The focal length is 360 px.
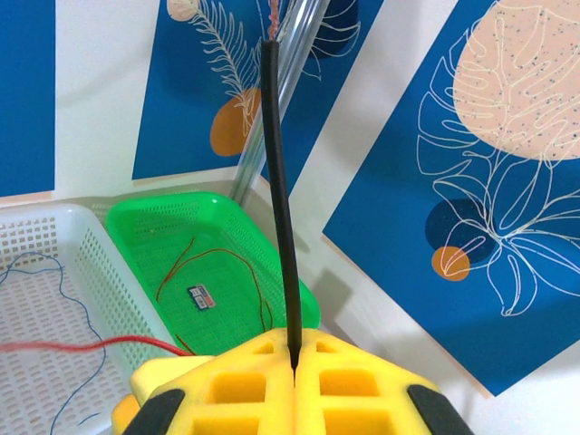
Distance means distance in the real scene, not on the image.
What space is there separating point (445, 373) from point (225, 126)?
623 mm

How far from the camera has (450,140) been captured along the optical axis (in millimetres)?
551

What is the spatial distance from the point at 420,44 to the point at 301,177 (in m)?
0.331

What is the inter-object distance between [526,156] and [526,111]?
0.061 meters

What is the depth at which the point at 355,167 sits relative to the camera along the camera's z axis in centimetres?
66.9

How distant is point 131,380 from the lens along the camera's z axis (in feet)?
0.538

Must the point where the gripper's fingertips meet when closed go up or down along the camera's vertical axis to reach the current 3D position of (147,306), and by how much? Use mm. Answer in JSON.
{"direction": "down", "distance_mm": 89}

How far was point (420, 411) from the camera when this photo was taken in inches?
2.24

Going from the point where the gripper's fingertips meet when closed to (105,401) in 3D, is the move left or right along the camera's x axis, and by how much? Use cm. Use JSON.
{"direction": "left", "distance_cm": 24.8}

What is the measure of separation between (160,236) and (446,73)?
0.589 meters

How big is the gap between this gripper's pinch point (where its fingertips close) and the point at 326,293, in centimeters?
70.0

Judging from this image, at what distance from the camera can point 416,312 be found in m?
0.646

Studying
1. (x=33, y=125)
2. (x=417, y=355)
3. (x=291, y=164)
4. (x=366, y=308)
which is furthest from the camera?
(x=291, y=164)

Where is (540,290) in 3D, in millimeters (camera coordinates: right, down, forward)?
(361, 106, 509)

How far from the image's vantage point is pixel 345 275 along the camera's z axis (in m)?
0.735

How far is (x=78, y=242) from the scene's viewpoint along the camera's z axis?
584 mm

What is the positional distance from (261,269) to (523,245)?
443mm

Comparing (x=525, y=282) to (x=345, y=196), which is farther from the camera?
(x=345, y=196)

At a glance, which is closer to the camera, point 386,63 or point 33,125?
point 33,125

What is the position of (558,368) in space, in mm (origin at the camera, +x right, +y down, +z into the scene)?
(390, 221, 514)

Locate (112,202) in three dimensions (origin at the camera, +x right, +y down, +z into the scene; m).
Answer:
(-0.326, -0.027, 0.651)

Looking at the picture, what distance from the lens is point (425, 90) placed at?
56.0 cm

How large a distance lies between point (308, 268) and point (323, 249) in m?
0.067

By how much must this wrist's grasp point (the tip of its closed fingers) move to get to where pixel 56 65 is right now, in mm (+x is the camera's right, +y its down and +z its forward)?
(-298, -226, 353)

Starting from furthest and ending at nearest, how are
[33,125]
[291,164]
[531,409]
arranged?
[291,164] > [531,409] > [33,125]

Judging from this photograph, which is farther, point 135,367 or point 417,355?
point 417,355

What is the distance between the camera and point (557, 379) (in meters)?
0.518
